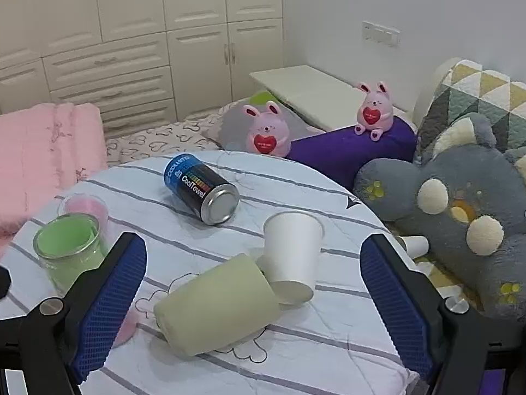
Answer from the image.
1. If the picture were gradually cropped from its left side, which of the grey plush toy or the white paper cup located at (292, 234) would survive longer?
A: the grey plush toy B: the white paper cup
A
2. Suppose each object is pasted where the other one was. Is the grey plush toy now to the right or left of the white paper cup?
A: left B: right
A
